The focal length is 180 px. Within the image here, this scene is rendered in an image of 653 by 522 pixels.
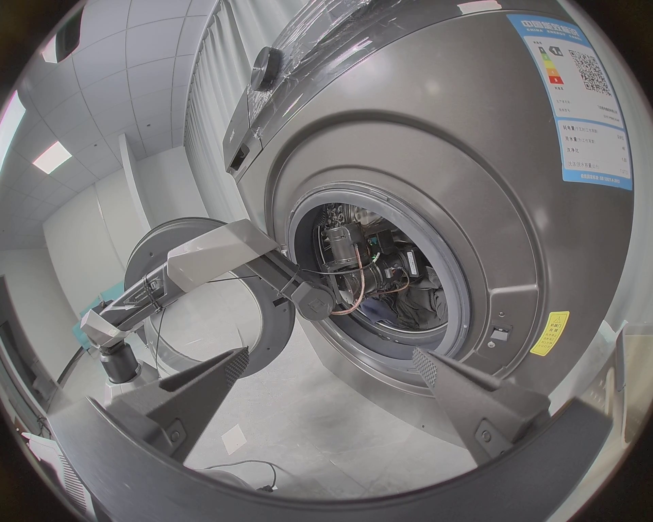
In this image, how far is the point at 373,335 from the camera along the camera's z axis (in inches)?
14.17

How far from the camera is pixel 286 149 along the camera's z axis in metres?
0.207

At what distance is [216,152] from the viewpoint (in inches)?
62.82

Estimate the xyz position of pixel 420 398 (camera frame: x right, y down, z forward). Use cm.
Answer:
(18.2, 26.7, 26.1)

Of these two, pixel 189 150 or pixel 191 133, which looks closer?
pixel 191 133

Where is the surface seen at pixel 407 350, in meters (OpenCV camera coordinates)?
(0.148, 0.164, 0.283)

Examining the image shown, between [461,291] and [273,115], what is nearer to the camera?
[461,291]

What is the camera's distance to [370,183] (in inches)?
6.36

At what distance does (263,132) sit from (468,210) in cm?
26.9

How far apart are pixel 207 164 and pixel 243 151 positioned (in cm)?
252.6

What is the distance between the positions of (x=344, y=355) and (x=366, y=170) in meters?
0.418

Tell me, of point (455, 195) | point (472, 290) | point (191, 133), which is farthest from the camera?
point (191, 133)

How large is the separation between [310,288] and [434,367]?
7.60 inches

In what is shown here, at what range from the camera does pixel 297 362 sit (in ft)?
2.390

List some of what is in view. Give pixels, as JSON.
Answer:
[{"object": "cable", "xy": [252, 460]}]

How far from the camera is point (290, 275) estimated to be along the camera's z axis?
25.2cm

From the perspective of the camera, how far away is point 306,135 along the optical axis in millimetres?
173

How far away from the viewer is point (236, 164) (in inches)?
13.00
